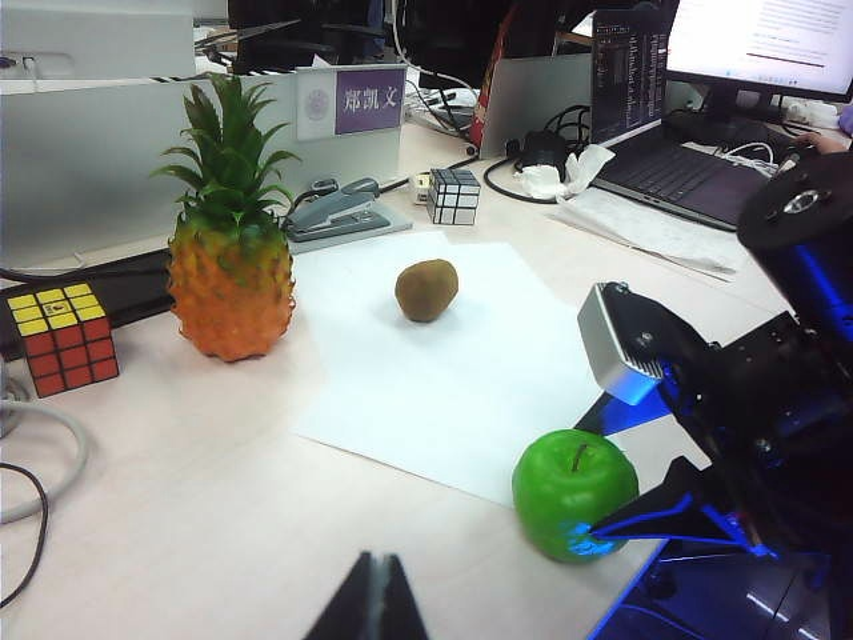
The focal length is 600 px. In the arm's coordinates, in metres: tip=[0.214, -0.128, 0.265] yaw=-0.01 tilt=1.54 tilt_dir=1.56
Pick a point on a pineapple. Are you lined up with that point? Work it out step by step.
Pineapple: pixel (229, 266)
Spot straight below the gripper: below the picture
Offset right in the picture ≈ -0.147 m
Offset up in the picture ≈ 0.360 m
Picture right, in the arm's axes = (cos(yaw), sin(yaw)) = (cos(-0.01), sin(-0.01)) = (1.000, -0.010)
Picture up, in the arm's axes = (-sin(yaw), cos(yaw)) = (0.010, 1.000)
Move = offset right × picture right + offset up × picture up = -0.147 × (1.000, -0.010) + 0.360 × (0.010, 1.000) = (-0.143, 0.361) m
Goal = tip + move = (0.214, -0.128) + (-0.143, 0.361) = (0.071, 0.233) m
Distance to move = √((-0.143)² + 0.361²) = 0.388 m
Lined up (within 0.02 m)? 0.388 ≥ 0.02, so no
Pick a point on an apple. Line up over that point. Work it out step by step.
Apple: pixel (573, 476)
Spot straight below the gripper: below the picture
Offset right in the picture ≈ 0.102 m
Offset up in the picture ≈ 0.208 m
Picture right, in the arm's axes = (cos(yaw), sin(yaw)) = (cos(-0.01), sin(-0.01)) = (1.000, -0.010)
Picture up, in the arm's axes = (-sin(yaw), cos(yaw)) = (0.010, 1.000)
Move = offset right × picture right + offset up × picture up = 0.102 × (1.000, -0.010) + 0.208 × (0.010, 1.000) = (0.104, 0.207) m
Goal = tip + move = (0.214, -0.128) + (0.104, 0.207) = (0.318, 0.079) m
Distance to move = √(0.104² + 0.207²) = 0.232 m
Already lined up (within 0.02 m)? 0.232 ≥ 0.02, so no
